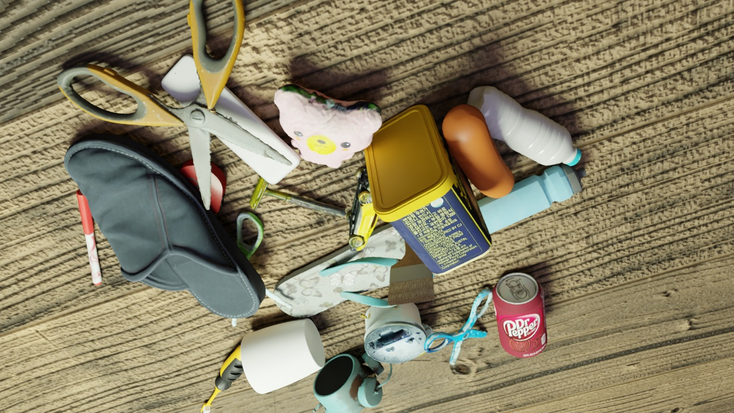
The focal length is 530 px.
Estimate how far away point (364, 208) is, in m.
0.564
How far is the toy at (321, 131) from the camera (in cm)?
51.3
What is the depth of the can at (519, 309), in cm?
69.5
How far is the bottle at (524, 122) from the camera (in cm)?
53.2
